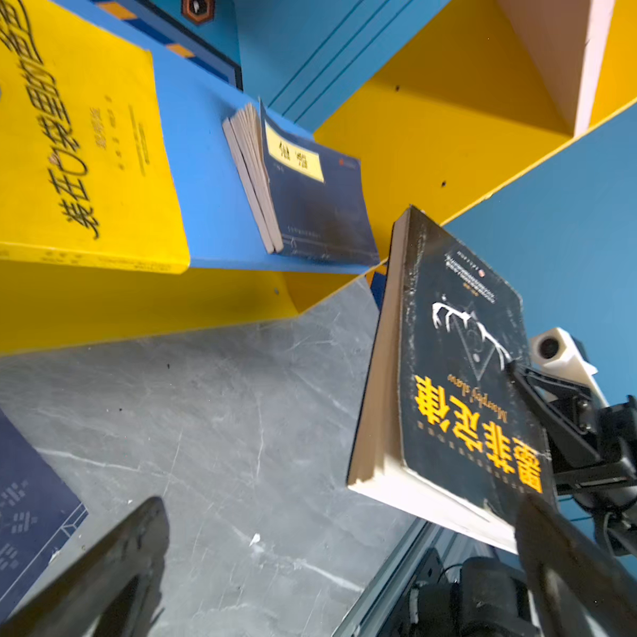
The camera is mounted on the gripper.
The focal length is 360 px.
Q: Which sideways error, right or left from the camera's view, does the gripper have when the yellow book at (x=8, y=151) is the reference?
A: right
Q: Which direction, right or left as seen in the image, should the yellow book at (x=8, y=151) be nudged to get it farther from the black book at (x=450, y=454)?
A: left
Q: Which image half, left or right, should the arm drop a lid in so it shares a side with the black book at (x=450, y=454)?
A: right
